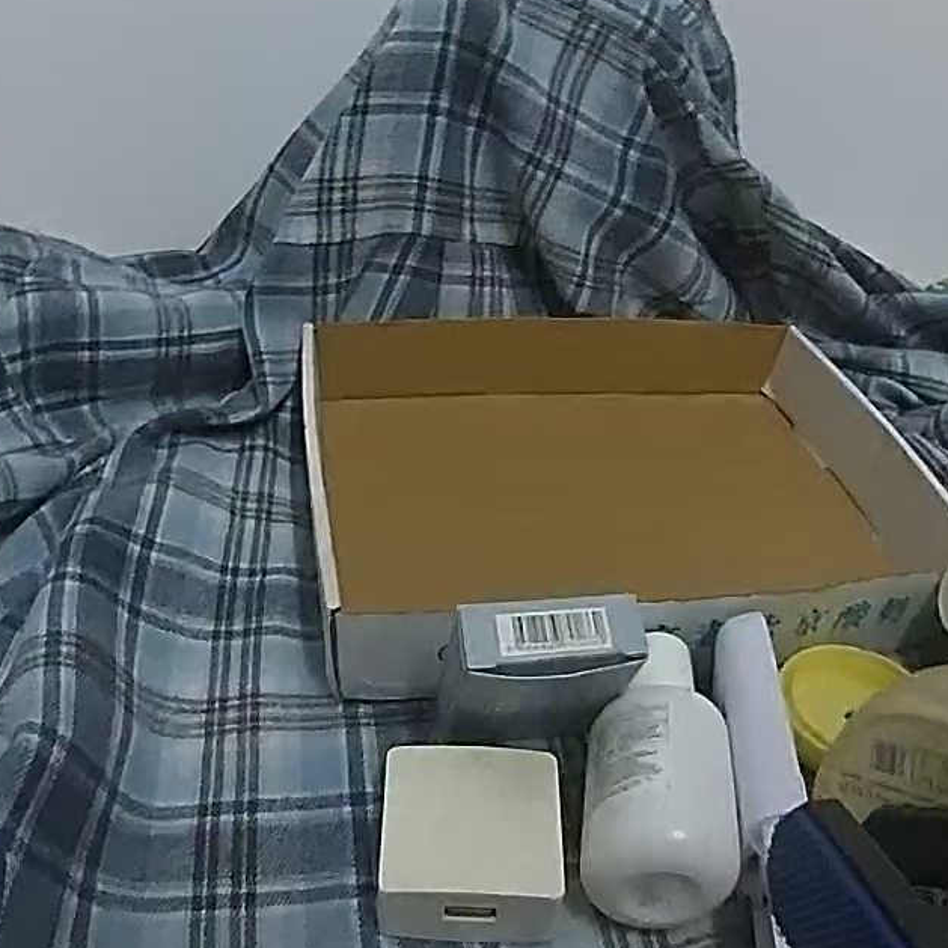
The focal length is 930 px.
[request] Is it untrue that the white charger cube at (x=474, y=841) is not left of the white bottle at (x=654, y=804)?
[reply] Yes
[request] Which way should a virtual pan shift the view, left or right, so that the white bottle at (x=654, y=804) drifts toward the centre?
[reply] Right
